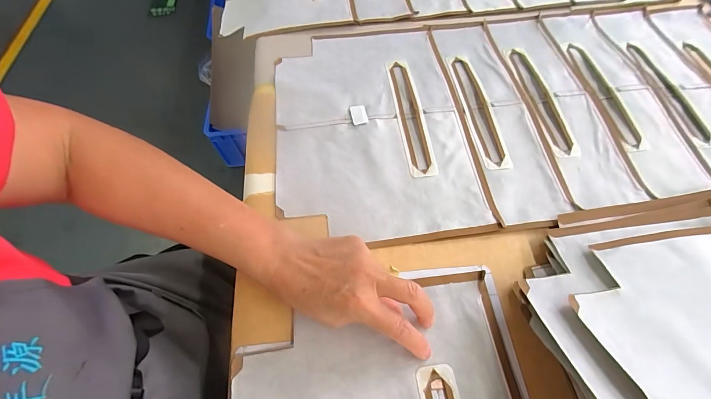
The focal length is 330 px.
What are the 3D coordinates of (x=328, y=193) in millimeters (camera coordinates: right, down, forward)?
(-31, -7, 380)

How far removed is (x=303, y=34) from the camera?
1.696 ft

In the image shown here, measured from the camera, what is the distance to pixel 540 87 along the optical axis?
0.45m

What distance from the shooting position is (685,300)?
272mm

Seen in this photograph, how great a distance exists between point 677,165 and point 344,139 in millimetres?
382

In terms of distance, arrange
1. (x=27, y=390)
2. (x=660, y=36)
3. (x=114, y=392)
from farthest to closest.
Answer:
(x=660, y=36), (x=114, y=392), (x=27, y=390)

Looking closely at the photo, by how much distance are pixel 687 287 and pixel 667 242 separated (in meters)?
0.05

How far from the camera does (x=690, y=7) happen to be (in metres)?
0.52

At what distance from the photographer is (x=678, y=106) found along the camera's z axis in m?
0.42

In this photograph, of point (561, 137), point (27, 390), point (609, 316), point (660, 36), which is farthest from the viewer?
point (660, 36)

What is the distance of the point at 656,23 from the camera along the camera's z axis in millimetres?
512

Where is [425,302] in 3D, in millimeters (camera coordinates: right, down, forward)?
(58, 85, 277)

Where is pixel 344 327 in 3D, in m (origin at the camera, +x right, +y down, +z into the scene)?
(-0.010, 0.117, 0.305)

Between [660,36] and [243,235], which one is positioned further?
[660,36]

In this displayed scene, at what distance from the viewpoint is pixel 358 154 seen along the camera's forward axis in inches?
15.76

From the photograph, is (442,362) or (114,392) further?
(442,362)

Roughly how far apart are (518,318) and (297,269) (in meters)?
0.21

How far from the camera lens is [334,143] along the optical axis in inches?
16.17

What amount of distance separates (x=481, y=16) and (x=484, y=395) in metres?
0.53

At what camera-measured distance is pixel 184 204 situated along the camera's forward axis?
0.28m

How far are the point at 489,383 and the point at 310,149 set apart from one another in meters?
0.30

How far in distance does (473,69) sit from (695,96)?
0.28 meters

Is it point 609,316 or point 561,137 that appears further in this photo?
point 561,137
